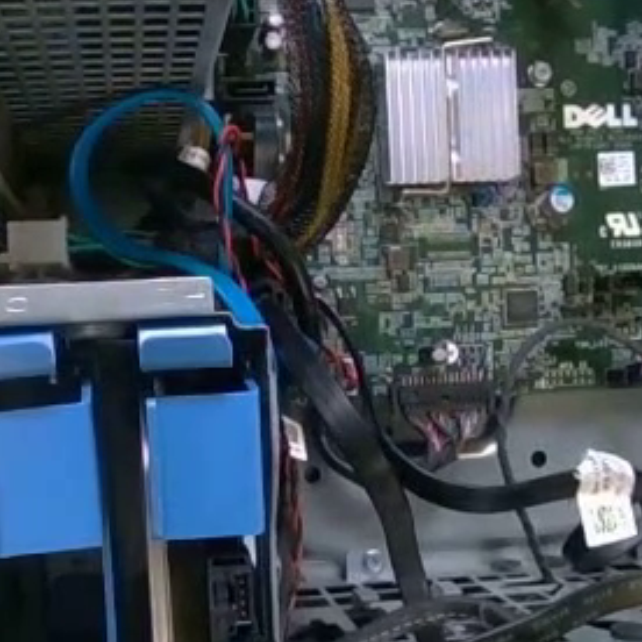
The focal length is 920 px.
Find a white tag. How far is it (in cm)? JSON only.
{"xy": [605, 478], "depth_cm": 20.7}
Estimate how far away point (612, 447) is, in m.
0.324
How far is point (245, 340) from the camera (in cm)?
17.0
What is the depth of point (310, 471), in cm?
31.8
